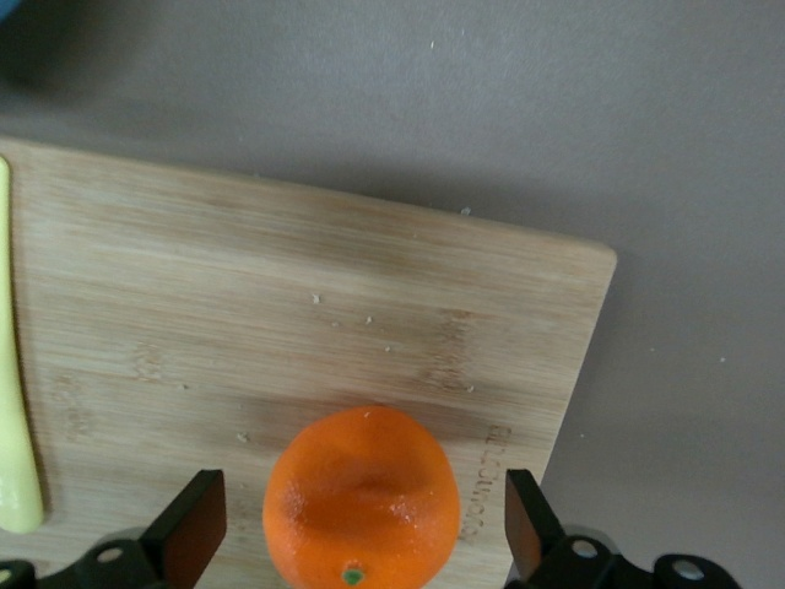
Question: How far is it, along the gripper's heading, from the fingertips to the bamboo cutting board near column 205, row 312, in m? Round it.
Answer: About 0.03 m, forward only.

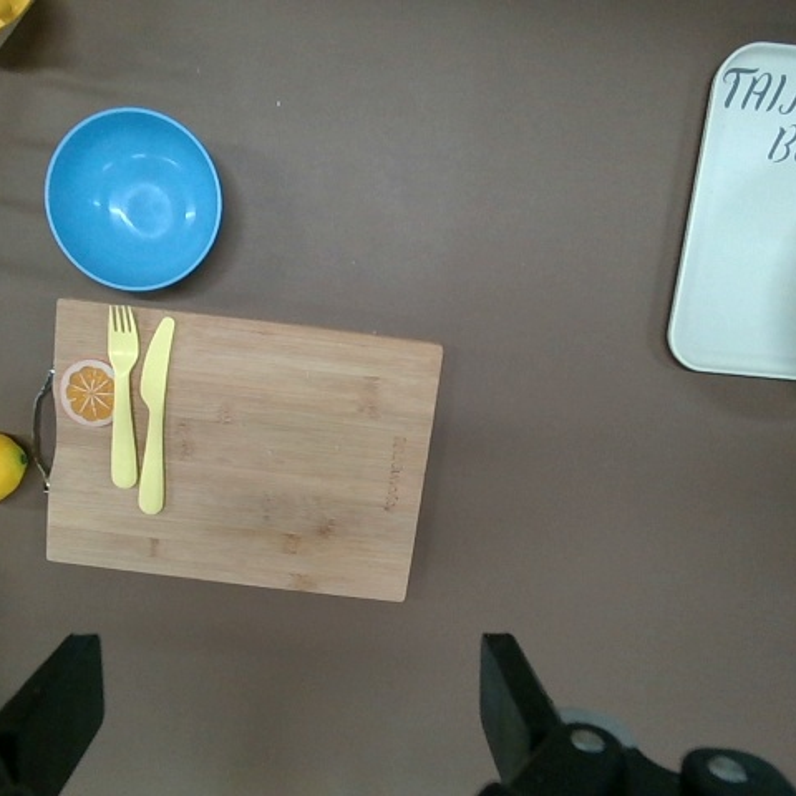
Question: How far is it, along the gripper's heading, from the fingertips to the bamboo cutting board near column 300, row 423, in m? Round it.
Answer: About 0.40 m, forward only.

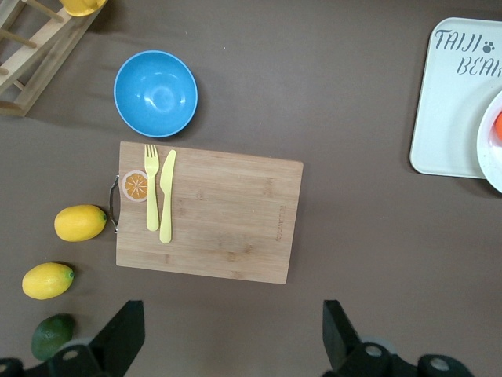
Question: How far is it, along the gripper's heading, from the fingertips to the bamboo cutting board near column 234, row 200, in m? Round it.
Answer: About 0.40 m, forward only.

